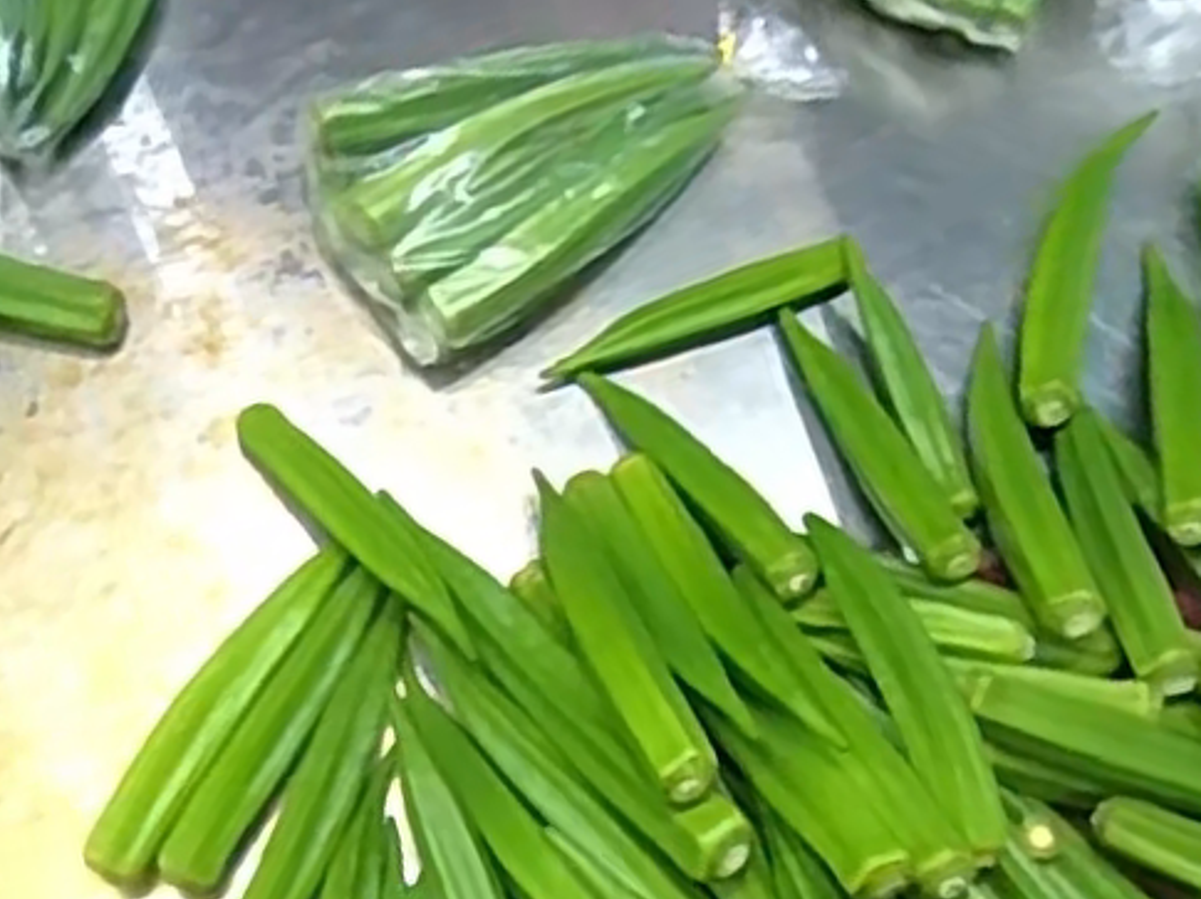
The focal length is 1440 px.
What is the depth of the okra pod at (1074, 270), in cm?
56.3
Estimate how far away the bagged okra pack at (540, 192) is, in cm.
57.9
